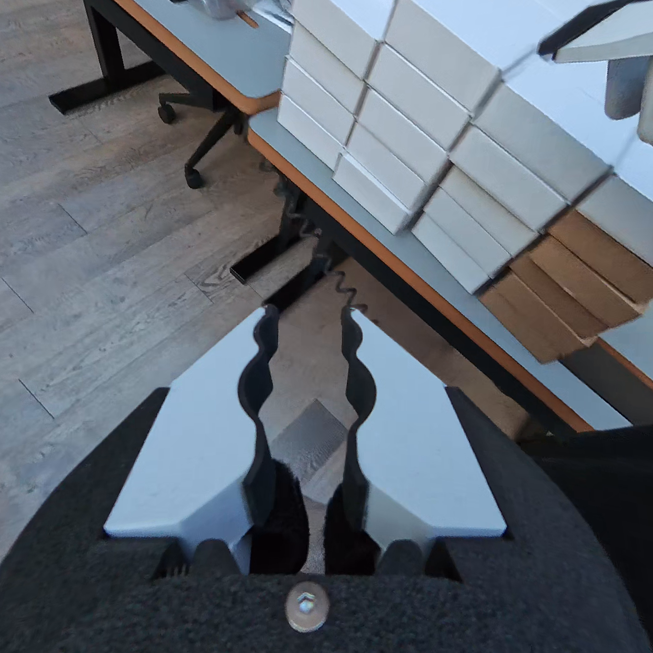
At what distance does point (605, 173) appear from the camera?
0.435 meters

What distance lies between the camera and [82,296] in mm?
1202

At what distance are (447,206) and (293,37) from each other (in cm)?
35.6

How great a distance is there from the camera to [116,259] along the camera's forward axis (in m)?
1.294

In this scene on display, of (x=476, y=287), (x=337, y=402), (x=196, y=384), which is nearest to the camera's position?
(x=196, y=384)

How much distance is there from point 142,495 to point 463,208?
1.975 feet

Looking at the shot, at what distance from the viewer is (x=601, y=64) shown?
0.528 metres

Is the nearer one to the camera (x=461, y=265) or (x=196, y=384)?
(x=196, y=384)

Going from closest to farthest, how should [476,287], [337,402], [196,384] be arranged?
[196,384]
[476,287]
[337,402]

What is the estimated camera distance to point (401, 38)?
1.627 ft

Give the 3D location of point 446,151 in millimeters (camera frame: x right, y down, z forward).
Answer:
(165, -239, 537)

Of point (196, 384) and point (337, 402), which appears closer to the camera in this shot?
point (196, 384)

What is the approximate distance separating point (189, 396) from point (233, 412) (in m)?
0.014

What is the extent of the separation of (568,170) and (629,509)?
1.310ft

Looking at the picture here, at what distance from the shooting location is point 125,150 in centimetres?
152.0

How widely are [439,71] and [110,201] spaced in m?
1.330

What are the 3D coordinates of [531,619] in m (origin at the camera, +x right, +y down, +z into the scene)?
(0.029, 0.042, 0.050)

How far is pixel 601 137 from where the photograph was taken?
44.5cm

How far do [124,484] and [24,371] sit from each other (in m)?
1.316

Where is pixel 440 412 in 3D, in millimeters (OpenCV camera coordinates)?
(27, 21, 88)

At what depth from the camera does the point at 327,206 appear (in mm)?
685

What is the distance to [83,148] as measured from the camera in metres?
1.468
